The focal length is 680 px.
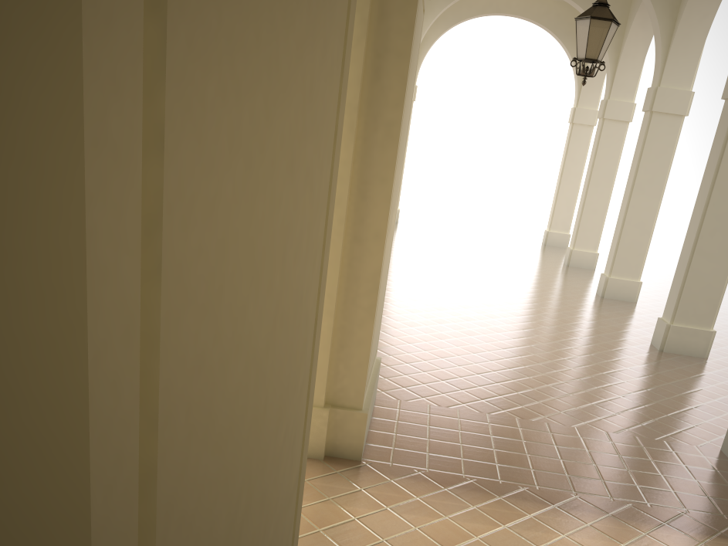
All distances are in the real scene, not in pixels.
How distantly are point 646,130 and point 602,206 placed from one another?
4.18 metres

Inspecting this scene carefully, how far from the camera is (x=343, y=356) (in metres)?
5.22

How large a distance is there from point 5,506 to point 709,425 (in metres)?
7.93

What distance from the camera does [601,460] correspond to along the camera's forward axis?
5.91 m

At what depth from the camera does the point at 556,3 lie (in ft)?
66.6

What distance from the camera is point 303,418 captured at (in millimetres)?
1826

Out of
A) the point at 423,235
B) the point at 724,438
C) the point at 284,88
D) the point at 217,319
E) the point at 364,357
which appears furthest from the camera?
the point at 423,235

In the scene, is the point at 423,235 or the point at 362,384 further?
the point at 423,235

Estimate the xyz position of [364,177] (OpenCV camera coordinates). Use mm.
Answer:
(1, -663, 4972)

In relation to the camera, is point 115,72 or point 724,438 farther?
point 724,438

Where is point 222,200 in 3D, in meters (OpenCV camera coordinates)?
(-0.17, -0.09, 0.85)

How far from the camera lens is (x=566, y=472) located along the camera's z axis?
5.57 metres

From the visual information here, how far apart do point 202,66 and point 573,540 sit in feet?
15.1

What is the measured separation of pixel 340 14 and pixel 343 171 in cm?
330

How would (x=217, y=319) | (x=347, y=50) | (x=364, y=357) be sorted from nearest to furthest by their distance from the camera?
(x=217, y=319)
(x=347, y=50)
(x=364, y=357)

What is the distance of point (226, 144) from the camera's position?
33.0 inches

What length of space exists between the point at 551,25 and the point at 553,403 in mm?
15873

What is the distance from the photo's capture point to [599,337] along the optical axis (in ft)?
34.4

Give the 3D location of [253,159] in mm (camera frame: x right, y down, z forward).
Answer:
(-151, -153, 973)

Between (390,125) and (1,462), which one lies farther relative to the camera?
(390,125)

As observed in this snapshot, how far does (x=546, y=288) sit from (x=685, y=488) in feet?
28.6

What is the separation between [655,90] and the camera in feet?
43.3

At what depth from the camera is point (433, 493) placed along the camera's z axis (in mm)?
4921
